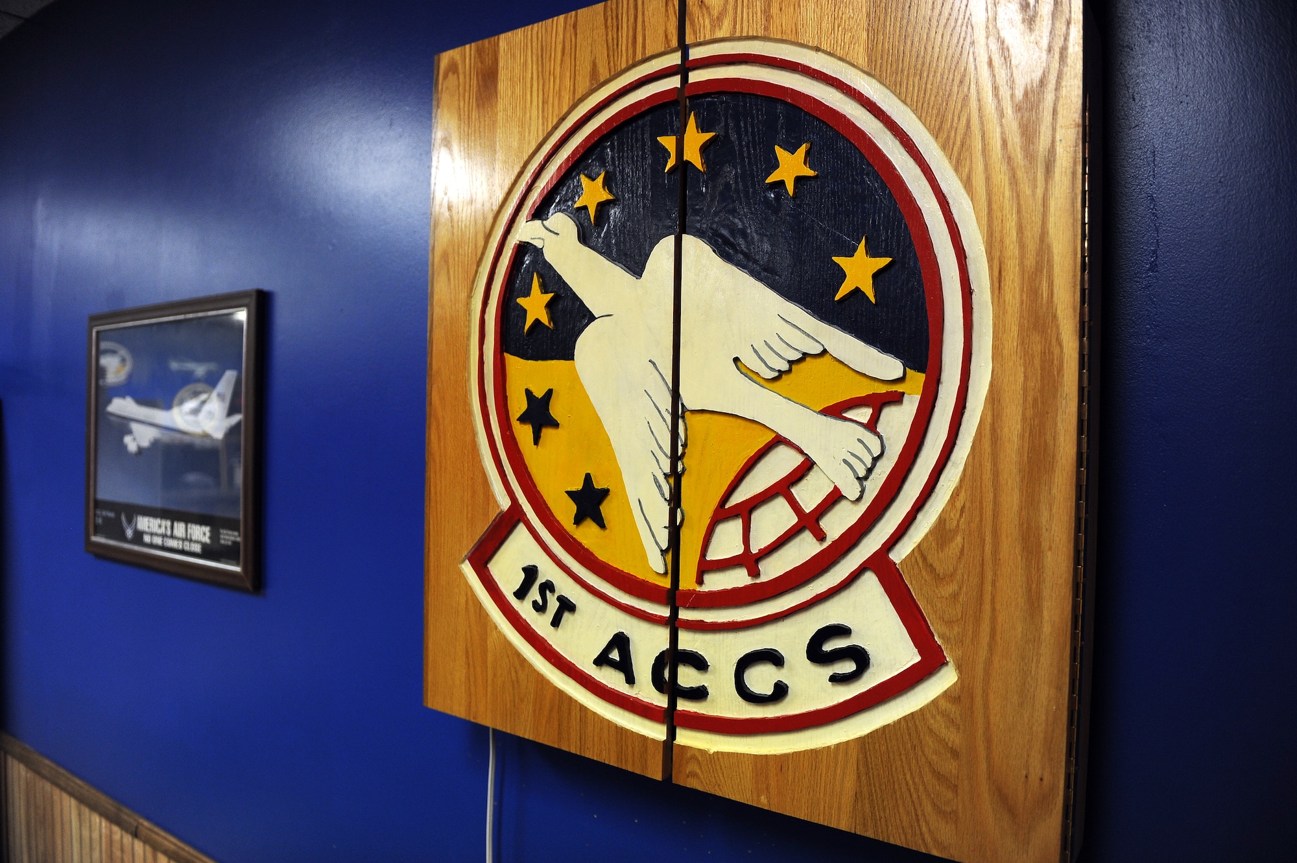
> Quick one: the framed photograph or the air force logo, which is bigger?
The air force logo, in real size.
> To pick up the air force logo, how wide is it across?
0.56 meters or so.
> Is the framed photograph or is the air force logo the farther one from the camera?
It's the framed photograph.
